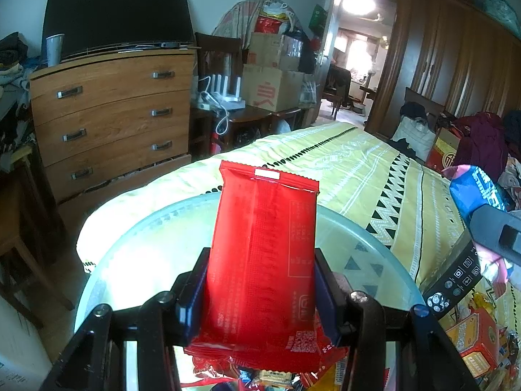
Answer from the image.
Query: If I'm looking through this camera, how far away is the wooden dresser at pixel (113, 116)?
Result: 71.5 cm
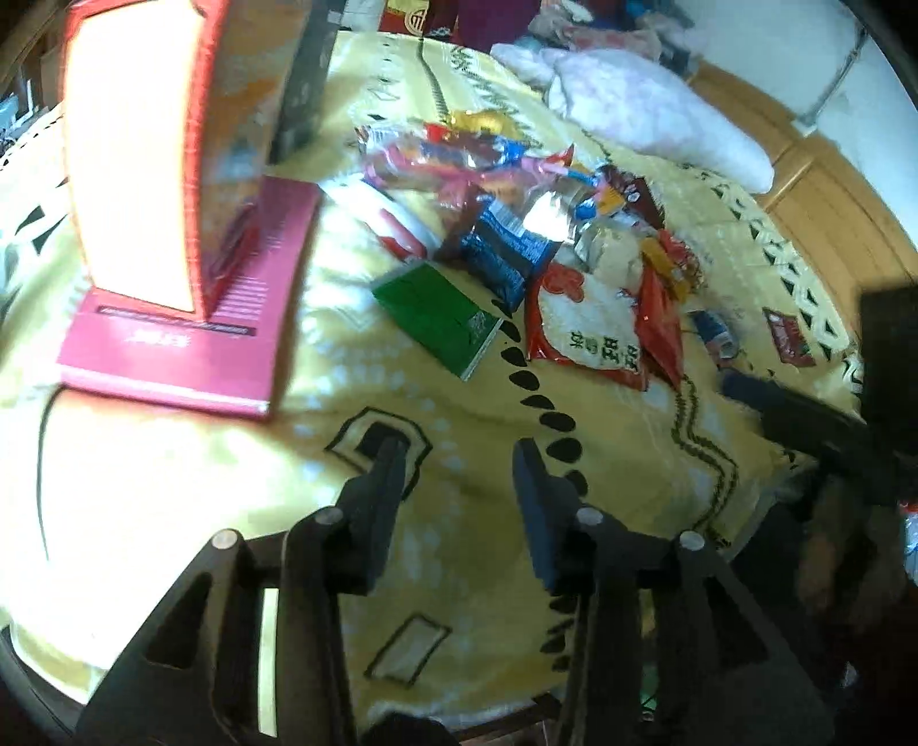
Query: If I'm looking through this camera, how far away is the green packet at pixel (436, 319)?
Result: 19.1 cm
